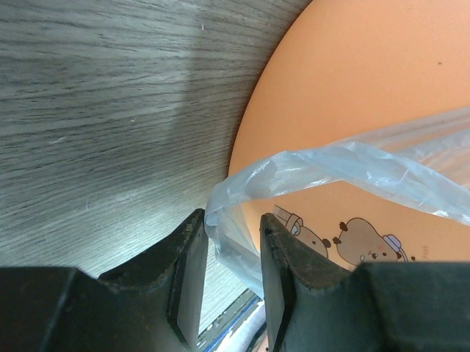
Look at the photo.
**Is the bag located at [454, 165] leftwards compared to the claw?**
no

